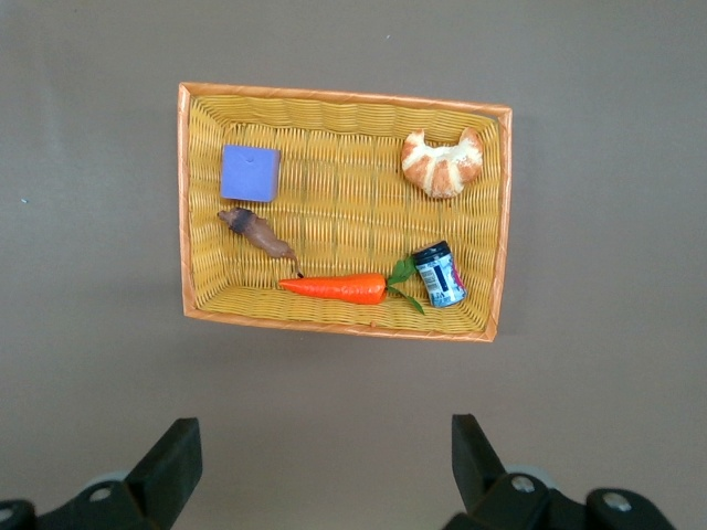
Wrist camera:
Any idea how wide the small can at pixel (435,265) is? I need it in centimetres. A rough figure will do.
About 4 centimetres
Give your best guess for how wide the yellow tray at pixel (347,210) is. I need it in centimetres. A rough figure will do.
About 39 centimetres
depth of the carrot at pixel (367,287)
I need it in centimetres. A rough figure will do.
About 56 centimetres
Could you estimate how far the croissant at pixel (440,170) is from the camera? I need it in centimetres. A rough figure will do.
About 51 centimetres
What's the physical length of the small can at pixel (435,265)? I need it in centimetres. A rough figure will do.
About 8 centimetres
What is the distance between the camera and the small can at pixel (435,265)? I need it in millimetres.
About 534 millimetres
